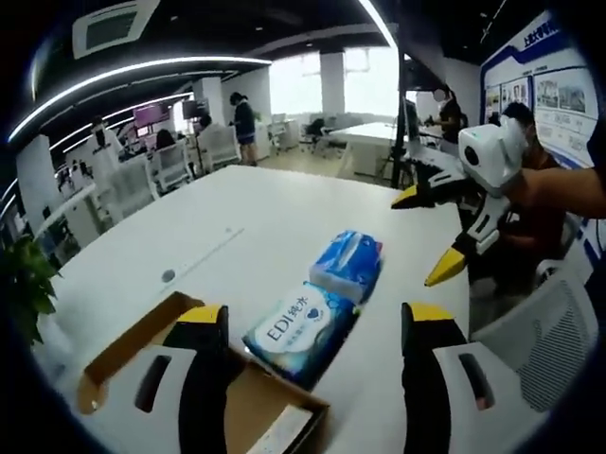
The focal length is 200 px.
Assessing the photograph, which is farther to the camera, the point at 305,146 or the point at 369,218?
the point at 305,146

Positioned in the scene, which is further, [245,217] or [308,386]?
[245,217]

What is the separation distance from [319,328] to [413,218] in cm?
45.1

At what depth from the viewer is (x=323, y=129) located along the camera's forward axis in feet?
13.41

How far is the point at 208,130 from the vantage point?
8.379 feet

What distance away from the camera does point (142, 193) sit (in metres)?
1.38

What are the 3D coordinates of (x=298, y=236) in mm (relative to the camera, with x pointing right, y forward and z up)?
(-32, 489, -45)

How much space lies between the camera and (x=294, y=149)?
4553 millimetres

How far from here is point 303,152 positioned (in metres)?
4.28

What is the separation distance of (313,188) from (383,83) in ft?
15.05

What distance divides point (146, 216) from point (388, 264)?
2.901ft

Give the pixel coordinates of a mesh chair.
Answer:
[549, 340]

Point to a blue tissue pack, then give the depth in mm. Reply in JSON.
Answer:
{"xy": [347, 265], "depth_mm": 318}

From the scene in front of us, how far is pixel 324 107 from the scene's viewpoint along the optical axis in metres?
4.53

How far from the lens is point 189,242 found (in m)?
0.48

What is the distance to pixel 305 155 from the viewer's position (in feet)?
13.46

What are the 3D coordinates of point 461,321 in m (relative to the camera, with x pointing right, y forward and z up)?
(0.266, 0.245, -0.182)

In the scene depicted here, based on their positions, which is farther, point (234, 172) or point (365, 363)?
point (234, 172)

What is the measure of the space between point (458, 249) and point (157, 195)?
7.124 ft
